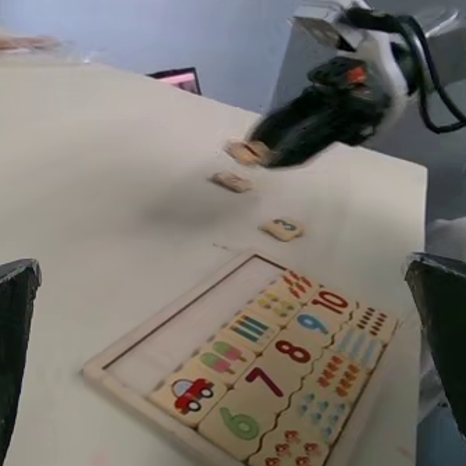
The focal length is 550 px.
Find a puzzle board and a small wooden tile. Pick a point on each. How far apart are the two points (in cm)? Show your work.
Puzzle board: at (258, 370), depth ≈ 30.4 cm
Small wooden tile: at (192, 391), depth ≈ 28.0 cm
Gap across the image ≈ 3.7 cm
Depth gap = 30.4 − 28.0 = 2.4 cm
Distance = √(gap across the image² + depth gap²) = √(3.7² + 2.4²) = 4.4 cm
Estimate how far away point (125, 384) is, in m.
0.277
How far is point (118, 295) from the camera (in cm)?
34.8
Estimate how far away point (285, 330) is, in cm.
34.3
